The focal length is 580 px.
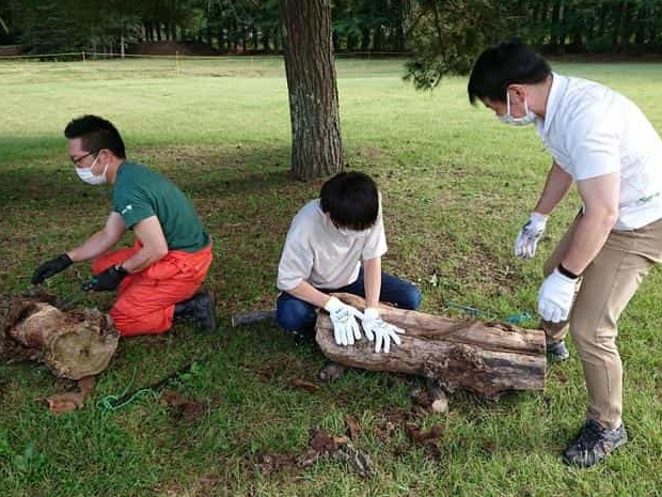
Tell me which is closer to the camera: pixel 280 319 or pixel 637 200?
pixel 637 200

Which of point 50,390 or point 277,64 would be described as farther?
point 277,64

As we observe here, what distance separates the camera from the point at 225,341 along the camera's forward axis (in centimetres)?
297

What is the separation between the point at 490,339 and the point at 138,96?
52.2 ft

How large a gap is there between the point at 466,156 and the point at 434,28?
6.84ft

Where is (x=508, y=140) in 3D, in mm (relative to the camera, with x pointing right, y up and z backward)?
(2580, 1565, -8285)

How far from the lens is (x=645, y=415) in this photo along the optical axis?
234 centimetres

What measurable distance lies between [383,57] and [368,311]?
35467mm

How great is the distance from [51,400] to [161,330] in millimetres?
639

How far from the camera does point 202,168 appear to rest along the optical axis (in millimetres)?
6787

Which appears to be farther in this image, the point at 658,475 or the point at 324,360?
the point at 324,360

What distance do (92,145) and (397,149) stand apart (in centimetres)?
552

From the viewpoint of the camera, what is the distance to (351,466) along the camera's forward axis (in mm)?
2150

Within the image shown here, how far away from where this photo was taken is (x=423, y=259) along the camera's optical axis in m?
3.98

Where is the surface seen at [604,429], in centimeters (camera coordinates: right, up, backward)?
(104, -68, -217)

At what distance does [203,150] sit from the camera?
7.97 meters

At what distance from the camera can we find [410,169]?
21.9 ft

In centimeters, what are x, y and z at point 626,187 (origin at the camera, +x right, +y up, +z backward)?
(104, 21, -200)

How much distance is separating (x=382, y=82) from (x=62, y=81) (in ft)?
40.0

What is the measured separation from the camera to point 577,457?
6.98 feet

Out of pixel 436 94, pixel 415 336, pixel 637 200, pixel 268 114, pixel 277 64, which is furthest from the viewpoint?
pixel 277 64

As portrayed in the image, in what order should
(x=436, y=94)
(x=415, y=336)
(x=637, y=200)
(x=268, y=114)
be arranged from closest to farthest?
1. (x=637, y=200)
2. (x=415, y=336)
3. (x=268, y=114)
4. (x=436, y=94)

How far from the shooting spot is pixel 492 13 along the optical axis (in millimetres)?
5200
